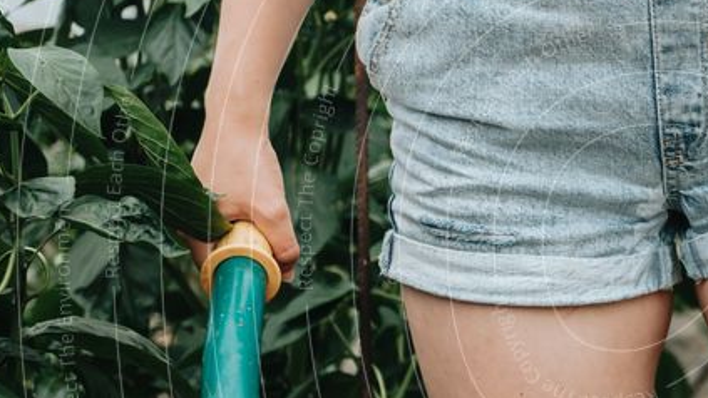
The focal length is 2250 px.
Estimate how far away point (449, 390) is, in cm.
145.2
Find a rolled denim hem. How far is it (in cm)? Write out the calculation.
Location: (526, 275)
Edges: (379, 265), (677, 278)
Span in pixels = √((677 − 379)² + (278 − 265)²) = 298 px
True span ≈ 18.6 cm
Distance from the camera = focal length × true span ÷ span in pixels = 2250 × 18.6 ÷ 298 = 140.4 cm
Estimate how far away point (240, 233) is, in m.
1.424
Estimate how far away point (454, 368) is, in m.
1.436
